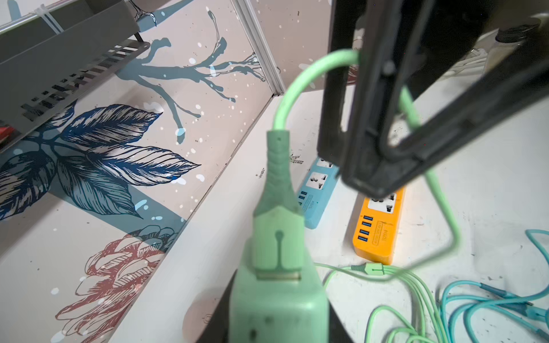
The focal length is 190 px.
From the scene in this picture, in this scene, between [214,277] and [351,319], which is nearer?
[351,319]

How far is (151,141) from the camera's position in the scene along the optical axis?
0.472 metres

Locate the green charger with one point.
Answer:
(279, 303)

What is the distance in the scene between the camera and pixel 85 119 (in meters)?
0.377

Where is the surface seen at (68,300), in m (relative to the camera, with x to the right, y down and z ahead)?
(-0.396, 0.241, 0.372)

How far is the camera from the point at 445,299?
21.9cm

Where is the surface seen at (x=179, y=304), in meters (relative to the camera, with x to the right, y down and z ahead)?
(-0.179, 0.243, 0.366)

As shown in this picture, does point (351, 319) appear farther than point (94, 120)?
No

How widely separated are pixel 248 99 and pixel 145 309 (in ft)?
2.009

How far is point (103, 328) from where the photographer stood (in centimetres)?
41.3

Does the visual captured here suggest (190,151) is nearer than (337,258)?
No

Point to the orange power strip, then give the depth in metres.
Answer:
(377, 234), 0.268 metres

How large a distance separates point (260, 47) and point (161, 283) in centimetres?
71.9

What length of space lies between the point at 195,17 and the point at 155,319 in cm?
67.4

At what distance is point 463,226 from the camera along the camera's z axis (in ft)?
0.847

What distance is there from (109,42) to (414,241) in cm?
50.1

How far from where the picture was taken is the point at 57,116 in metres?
0.348

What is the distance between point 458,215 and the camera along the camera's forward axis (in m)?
0.268

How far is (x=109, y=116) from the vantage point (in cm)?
40.6
